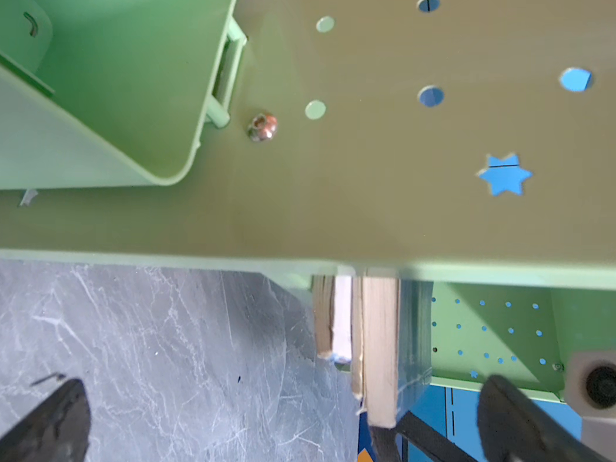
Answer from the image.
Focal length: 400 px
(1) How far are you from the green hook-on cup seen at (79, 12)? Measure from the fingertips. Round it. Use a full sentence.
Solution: The green hook-on cup seen at (79, 12) is located 16 cm from the end effector's fingertips.
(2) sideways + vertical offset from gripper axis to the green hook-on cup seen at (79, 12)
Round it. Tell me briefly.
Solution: Move the gripper 9 cm left and 7 cm up.
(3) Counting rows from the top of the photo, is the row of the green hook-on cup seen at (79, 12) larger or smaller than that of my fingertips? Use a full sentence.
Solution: The row number is smaller for the green hook-on cup seen at (79, 12).
